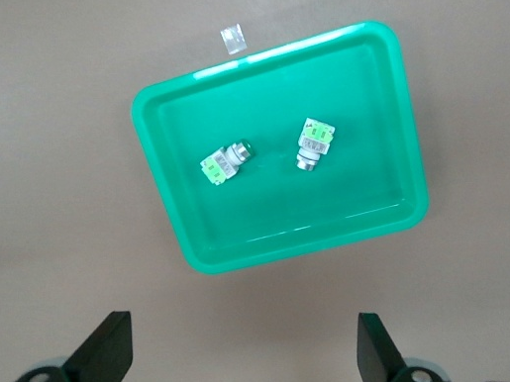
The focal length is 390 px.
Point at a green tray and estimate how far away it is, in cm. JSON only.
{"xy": [341, 77], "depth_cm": 47.9}
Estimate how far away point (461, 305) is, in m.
0.569
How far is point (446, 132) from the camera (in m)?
0.494
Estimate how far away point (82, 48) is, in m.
0.484
